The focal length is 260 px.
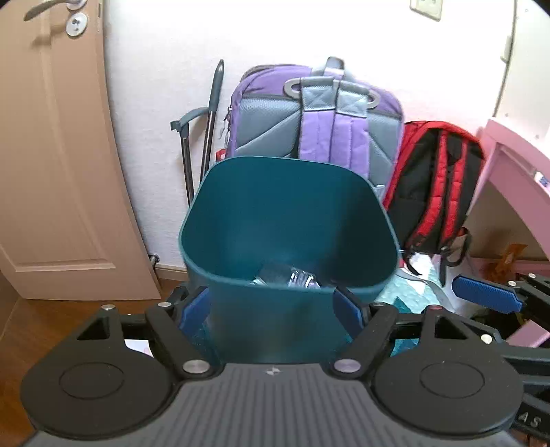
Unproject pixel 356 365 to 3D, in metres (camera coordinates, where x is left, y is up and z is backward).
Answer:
(-0.021, -0.035, -0.056)

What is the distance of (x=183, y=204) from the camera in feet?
2.339

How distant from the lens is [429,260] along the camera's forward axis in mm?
615

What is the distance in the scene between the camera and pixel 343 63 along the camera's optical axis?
12.54 inches

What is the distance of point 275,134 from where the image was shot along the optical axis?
38.6 cm

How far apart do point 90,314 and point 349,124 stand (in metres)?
1.056

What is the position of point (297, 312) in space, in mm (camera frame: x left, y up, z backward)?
(-22, -77, -225)

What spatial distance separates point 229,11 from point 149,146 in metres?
0.391

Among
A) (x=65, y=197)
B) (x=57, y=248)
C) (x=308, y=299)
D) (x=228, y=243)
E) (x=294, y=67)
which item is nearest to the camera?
(x=308, y=299)

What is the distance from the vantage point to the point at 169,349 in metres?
0.063

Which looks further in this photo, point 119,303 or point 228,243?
point 119,303

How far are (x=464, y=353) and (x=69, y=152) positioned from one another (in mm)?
710

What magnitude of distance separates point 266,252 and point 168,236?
0.475 metres

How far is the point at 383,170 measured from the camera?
43.2 cm

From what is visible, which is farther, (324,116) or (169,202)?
(169,202)

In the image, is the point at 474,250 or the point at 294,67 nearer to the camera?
the point at 294,67

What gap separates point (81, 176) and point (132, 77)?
0.903 feet

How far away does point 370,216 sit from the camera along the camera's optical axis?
0.319m

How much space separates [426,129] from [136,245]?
821mm

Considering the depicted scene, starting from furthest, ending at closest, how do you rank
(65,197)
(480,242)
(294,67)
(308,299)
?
(480,242) > (65,197) > (294,67) > (308,299)

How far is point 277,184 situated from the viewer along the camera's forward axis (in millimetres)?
389

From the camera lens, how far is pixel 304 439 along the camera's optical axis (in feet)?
0.119

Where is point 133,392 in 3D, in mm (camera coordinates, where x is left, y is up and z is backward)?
(33, -39, -45)
